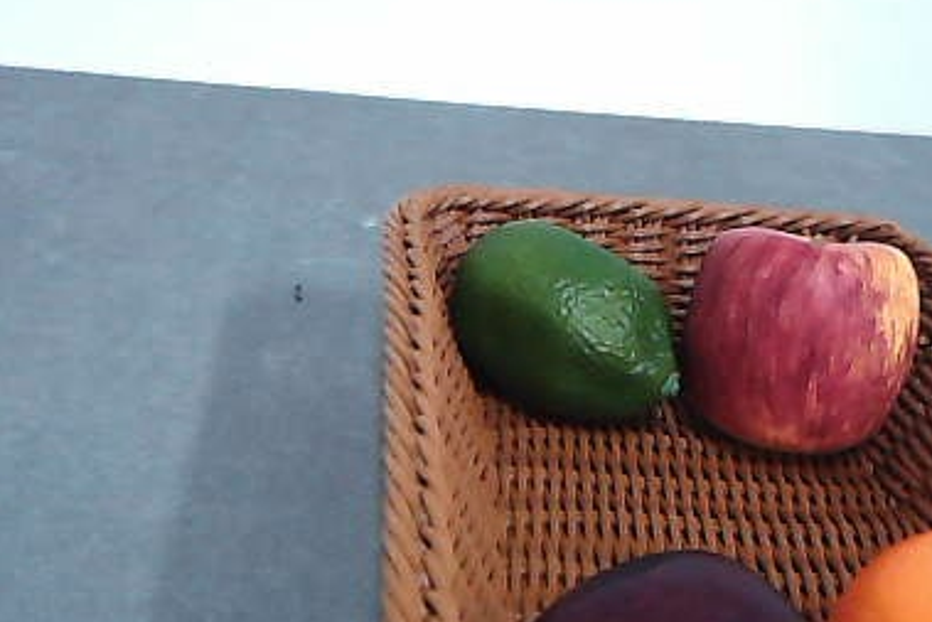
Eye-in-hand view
If the picture were rotated 90 degrees to the right, would the red apple seen at (x=802, y=338) sit above or below the green lime-like fruit seen at (x=569, y=320)? -> below
In a mirrored, selfie-style preview of this shot, which way from the green lime-like fruit seen at (x=569, y=320) is the red apple seen at (x=802, y=338): right or left? -> left
